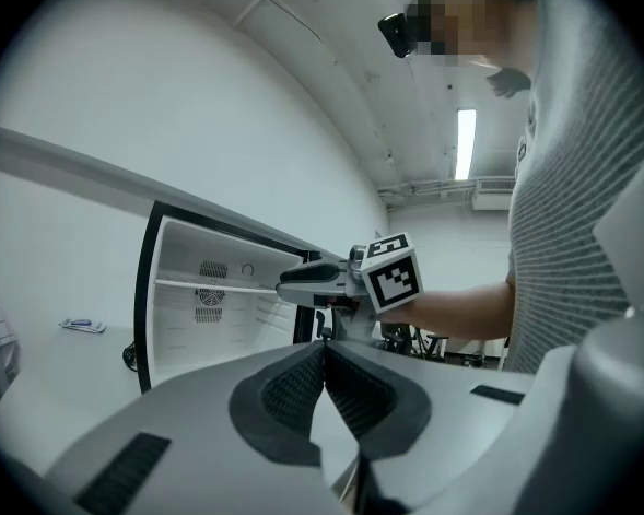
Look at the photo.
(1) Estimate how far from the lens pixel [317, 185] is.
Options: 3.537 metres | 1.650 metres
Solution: 1.650 metres
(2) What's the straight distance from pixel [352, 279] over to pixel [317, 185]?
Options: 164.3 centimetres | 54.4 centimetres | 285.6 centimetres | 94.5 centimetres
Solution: 164.3 centimetres
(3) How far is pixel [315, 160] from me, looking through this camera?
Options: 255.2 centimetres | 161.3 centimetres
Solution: 161.3 centimetres
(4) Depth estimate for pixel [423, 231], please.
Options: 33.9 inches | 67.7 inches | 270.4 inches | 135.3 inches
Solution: 135.3 inches
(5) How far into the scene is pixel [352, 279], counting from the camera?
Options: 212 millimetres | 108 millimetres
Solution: 212 millimetres
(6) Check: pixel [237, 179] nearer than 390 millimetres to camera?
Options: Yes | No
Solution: No
